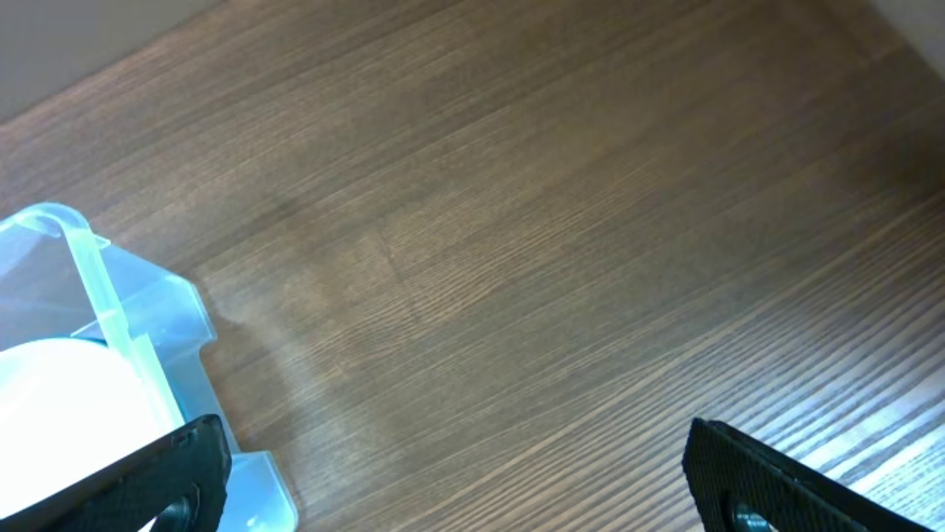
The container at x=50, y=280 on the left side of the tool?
yes
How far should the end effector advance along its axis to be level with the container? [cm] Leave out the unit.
22.9
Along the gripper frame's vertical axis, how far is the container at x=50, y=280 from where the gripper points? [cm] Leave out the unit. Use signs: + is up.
-8.0
